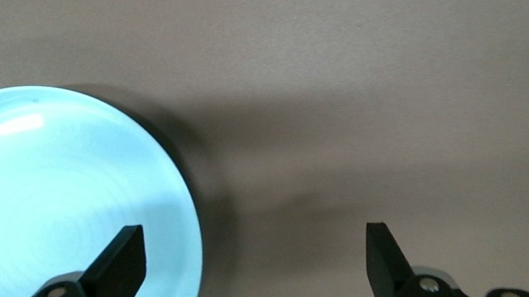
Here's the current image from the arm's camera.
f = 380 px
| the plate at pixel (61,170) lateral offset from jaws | Left by 118 mm. |
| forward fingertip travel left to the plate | 63 mm. |
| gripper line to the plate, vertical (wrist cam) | Up by 7 mm. |
